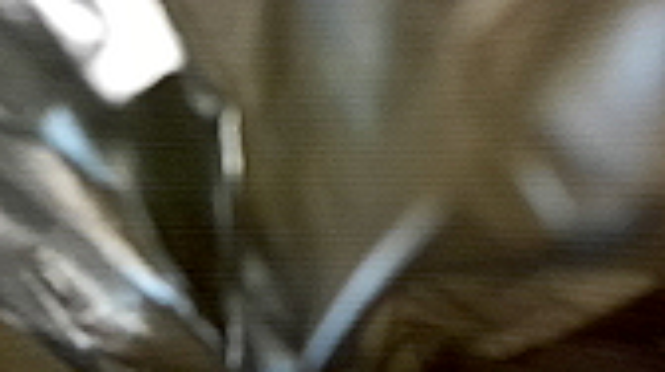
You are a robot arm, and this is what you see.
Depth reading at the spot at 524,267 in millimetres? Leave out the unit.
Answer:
105
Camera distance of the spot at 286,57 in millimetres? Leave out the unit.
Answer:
105
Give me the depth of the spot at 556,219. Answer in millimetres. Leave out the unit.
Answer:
101
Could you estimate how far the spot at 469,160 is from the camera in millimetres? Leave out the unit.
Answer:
102
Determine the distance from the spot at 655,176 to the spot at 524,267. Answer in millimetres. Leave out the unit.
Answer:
47
